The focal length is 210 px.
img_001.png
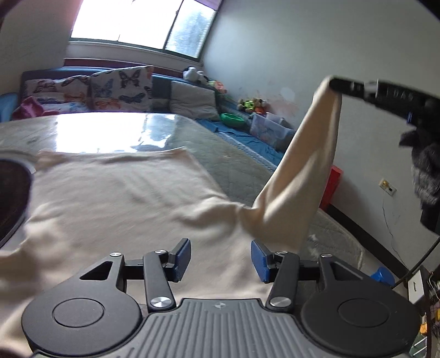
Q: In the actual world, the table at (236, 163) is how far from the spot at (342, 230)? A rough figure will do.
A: 1 foot
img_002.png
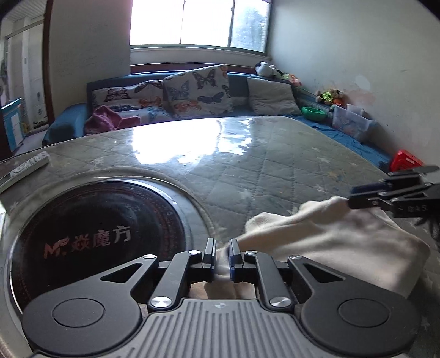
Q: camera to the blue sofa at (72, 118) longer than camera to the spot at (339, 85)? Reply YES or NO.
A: NO
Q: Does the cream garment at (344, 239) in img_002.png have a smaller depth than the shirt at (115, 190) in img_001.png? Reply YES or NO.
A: YES
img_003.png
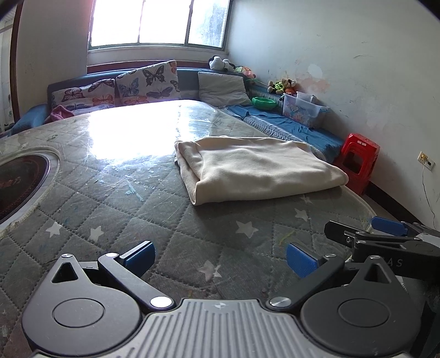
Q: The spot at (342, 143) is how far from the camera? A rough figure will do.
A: 5 feet
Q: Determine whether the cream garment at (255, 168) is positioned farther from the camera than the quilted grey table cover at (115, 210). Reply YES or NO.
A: YES
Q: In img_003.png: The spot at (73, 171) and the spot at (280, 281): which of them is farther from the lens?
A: The spot at (73, 171)
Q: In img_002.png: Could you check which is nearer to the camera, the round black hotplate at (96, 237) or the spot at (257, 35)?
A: The round black hotplate at (96, 237)
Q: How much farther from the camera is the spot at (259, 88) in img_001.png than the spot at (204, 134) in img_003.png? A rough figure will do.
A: 6 feet
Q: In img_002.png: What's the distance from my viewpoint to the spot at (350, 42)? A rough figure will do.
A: 5 feet
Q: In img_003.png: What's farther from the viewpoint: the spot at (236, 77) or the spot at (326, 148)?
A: The spot at (236, 77)
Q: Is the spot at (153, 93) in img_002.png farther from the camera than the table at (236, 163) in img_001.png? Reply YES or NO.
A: YES
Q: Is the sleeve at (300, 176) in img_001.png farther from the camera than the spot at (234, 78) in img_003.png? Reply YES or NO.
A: NO
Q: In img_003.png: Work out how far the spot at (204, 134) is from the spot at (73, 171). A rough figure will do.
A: 1 foot
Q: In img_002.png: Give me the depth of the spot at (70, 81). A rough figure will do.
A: 4 feet
